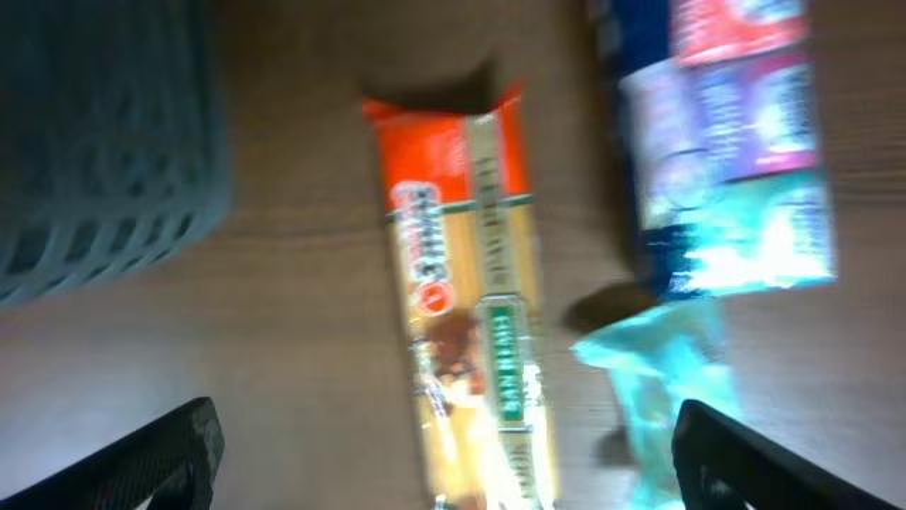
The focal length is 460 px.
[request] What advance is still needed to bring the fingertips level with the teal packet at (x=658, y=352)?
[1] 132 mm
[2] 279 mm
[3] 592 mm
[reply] 1
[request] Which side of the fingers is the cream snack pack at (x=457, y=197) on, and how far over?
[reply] Right: 4 mm
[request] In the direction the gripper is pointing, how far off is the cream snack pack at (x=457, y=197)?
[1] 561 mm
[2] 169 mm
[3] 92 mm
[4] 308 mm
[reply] 2
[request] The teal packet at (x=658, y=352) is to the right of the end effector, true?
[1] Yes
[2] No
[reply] 1
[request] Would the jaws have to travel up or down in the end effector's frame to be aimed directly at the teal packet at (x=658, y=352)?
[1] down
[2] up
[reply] 1
